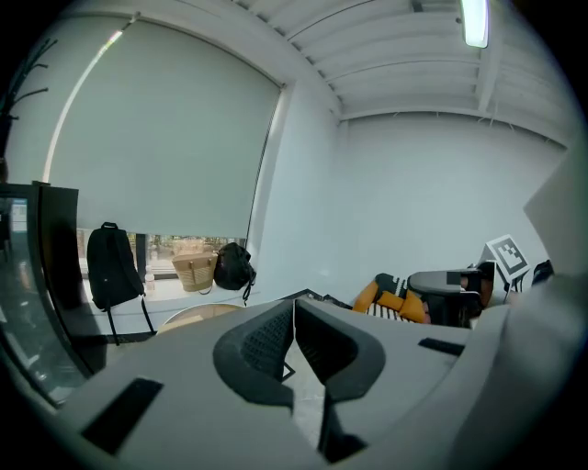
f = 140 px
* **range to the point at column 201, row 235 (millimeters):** 1041
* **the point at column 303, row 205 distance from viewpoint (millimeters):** 1551
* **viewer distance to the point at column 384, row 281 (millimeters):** 1373
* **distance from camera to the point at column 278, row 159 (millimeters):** 1188
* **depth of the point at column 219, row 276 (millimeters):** 1025
